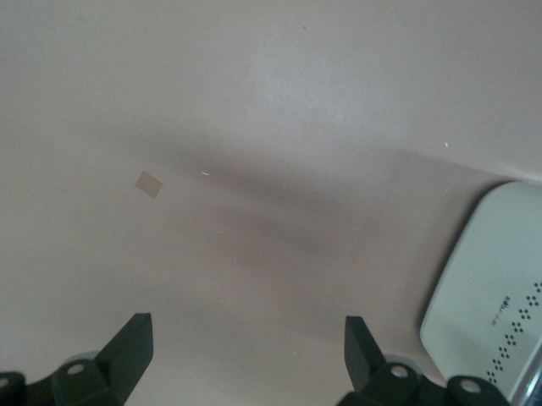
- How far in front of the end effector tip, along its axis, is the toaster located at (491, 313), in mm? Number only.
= 141
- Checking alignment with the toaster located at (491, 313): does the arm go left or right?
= right
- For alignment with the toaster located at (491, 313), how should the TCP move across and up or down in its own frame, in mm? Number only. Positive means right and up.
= [223, -63]
